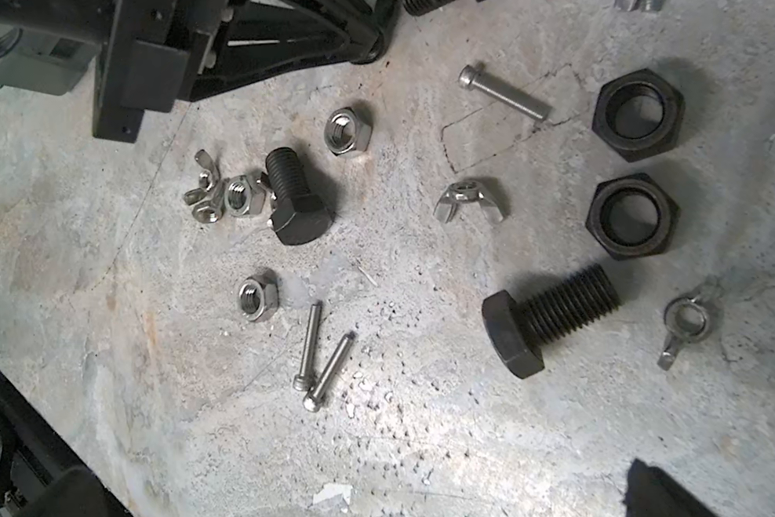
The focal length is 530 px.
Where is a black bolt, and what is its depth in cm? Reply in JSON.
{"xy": [302, 217], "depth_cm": 22.5}
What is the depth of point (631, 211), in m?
0.17
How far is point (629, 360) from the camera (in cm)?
17.0
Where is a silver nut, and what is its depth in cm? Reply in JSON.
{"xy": [349, 132], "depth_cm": 23.7}
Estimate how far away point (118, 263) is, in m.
0.33
